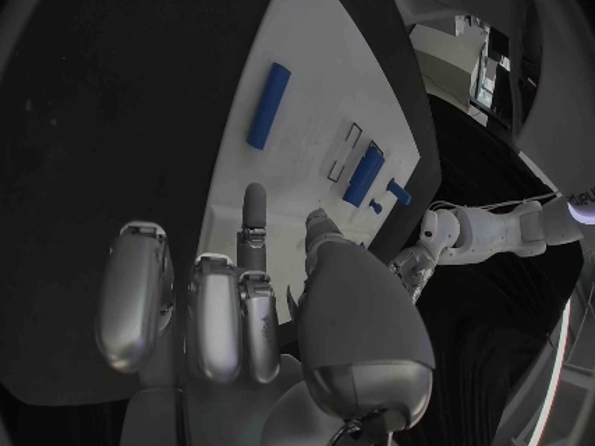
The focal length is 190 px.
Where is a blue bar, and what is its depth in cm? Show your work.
Position in the image: (279, 75)
Edges: (253, 146), (282, 66)
Apparent size = √((282 − 253)² + (146 − 66)²) = 85 px
Physical size ≈ 5.0 cm
Distance = focal length × physical size / apparent size = 190 × 5.0 / 85 = 11.2 cm
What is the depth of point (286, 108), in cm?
13.5
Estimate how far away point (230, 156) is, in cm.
13.7
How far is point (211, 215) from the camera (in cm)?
15.0
